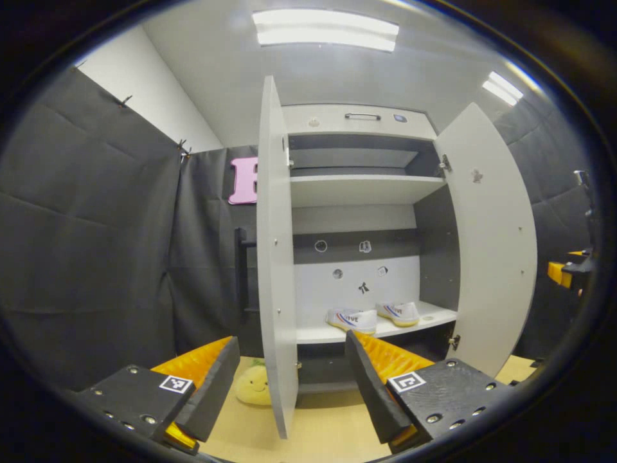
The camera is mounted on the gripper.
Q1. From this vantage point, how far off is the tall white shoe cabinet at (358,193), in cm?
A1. 67

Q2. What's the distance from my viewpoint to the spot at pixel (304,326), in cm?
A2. 62

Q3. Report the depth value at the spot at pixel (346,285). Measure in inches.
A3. 31

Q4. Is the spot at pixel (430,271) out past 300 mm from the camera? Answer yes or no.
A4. yes

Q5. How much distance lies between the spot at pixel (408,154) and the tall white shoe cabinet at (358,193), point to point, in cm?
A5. 28

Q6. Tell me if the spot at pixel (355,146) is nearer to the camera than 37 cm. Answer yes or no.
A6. no

